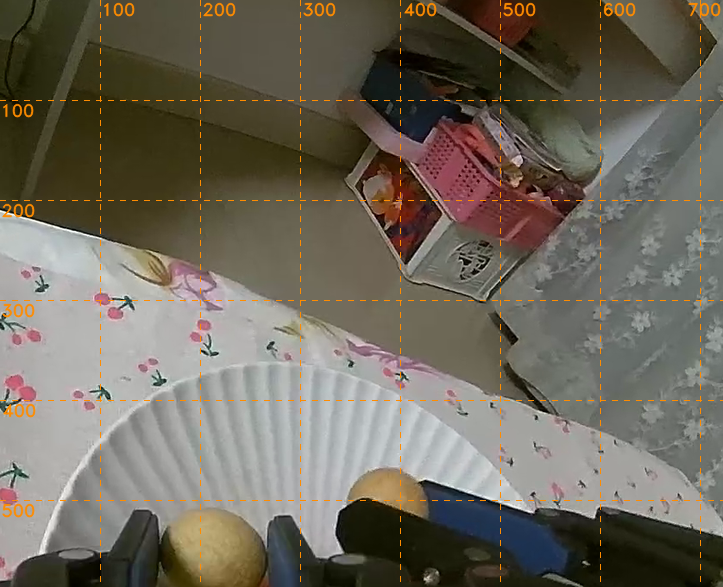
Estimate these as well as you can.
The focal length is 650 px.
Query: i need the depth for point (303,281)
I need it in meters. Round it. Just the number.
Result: 1.02
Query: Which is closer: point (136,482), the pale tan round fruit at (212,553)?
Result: pale tan round fruit at (212,553)
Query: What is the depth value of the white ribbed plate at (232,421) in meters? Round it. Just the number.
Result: 0.20
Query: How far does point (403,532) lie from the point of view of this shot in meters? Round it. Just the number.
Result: 0.17
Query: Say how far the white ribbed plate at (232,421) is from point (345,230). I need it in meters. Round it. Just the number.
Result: 1.03
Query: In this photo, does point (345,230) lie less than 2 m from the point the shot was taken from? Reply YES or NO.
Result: YES
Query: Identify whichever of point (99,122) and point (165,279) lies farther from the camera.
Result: point (99,122)
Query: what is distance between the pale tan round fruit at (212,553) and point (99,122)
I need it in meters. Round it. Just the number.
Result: 1.03
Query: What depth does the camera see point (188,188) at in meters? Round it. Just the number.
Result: 1.02
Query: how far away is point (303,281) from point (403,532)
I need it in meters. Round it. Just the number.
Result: 0.86
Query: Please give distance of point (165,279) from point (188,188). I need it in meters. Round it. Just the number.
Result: 0.77
